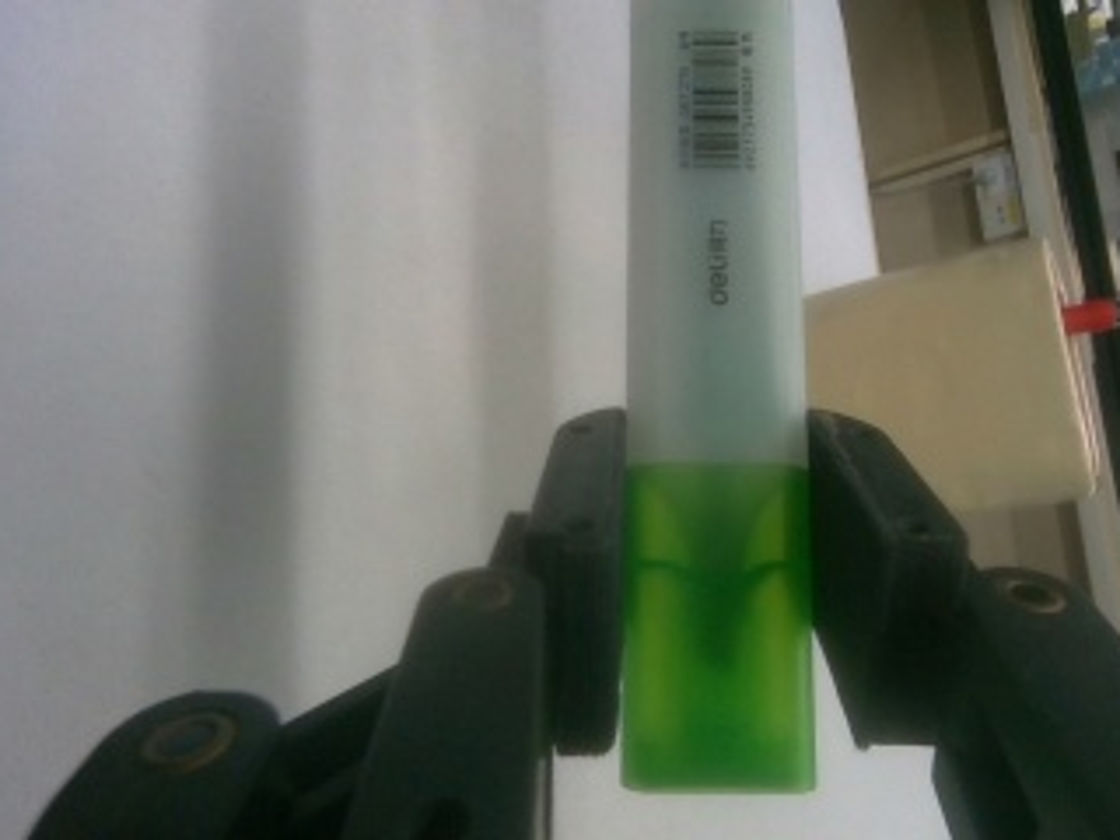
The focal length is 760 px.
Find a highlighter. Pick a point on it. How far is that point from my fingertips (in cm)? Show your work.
Where the fingertips would meet: pixel (706, 464), depth ≈ 11.2 cm
Highlighter: pixel (715, 666), depth ≈ 7.6 cm
Ahead = object depth - fingertip depth = 7.6 - 11.2 = -3.6 cm
Right of the fingertips ≈ -0.2 cm
Down from the fingertips ≈ 1.8 cm
Total distance = sqrt(ahead^2 + right^2 + down^2) = sqrt((-3.6)^2 + (-0.2)^2 + 1.8^2) = 4.0 cm
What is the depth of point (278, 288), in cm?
13.5
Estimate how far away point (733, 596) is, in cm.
7.7
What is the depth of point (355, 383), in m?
0.145
